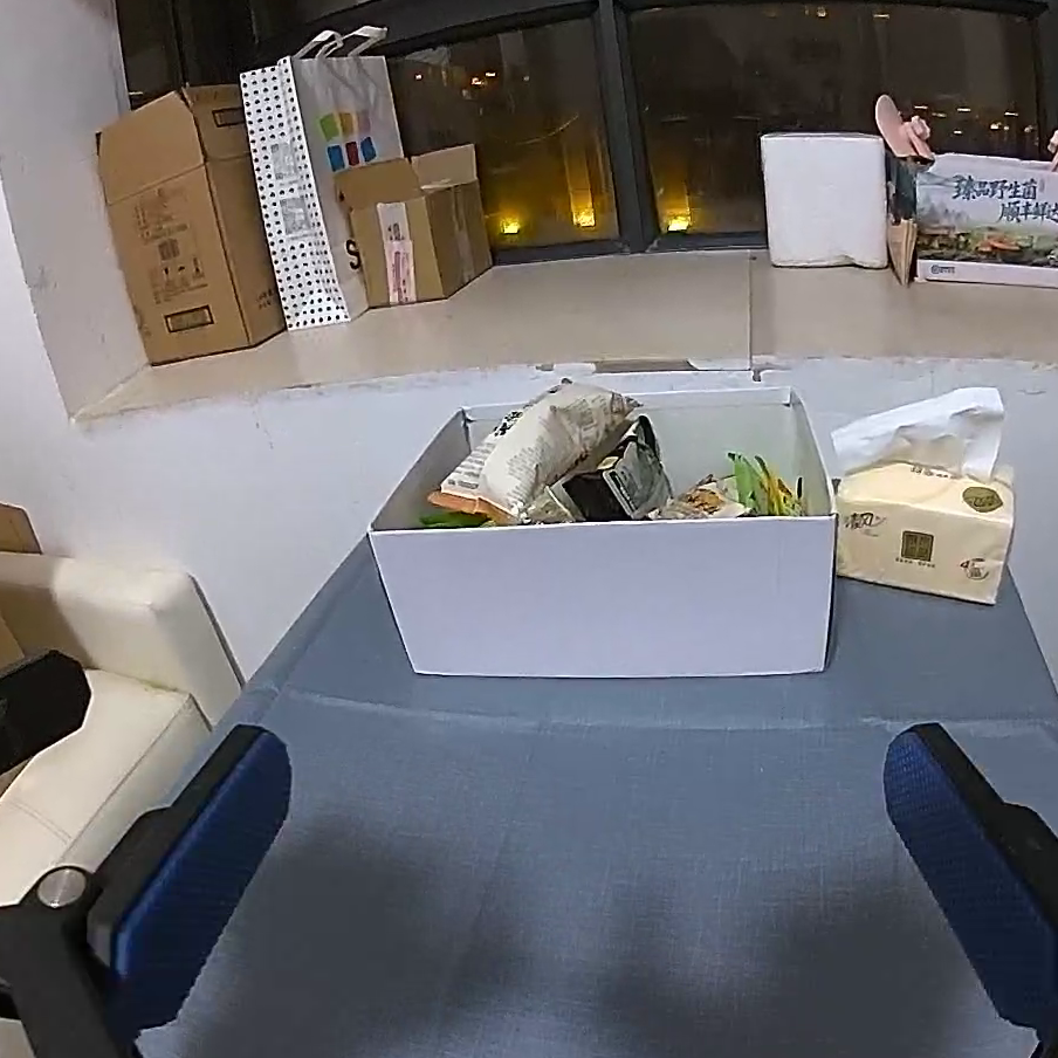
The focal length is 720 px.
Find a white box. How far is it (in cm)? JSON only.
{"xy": [653, 595], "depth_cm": 42.9}
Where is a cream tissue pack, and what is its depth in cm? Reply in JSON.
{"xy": [927, 500], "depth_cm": 46.1}
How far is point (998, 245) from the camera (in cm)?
73.8
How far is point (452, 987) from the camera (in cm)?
29.3
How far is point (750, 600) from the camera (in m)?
0.421
